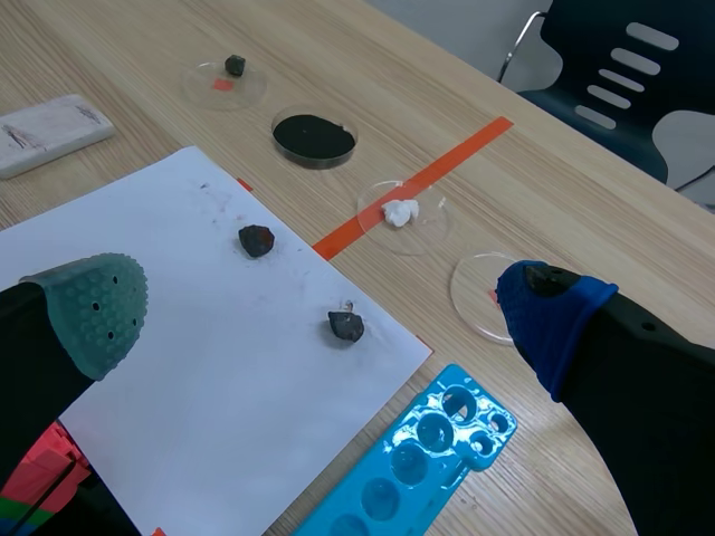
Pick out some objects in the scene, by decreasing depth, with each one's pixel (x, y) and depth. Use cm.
black chair: [628, 65], 99.3 cm
dark rock: [235, 65], 48.8 cm
clear petri dish: [208, 85], 47.7 cm
petri dish with black powder: [310, 136], 45.4 cm
clear petri dish: [429, 230], 41.0 cm
white cotton ball: [397, 213], 39.8 cm
clear petri dish: [475, 277], 38.7 cm
white rectangular block: [30, 137], 37.4 cm
dark rock: [257, 241], 35.3 cm
dark rock: [345, 325], 32.0 cm
white paper sheet: [254, 362], 31.0 cm

